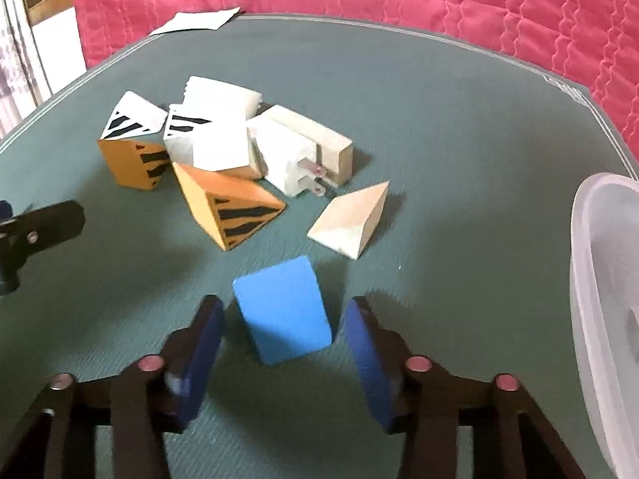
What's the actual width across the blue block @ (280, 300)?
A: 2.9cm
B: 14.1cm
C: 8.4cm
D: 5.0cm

A: 2.9cm

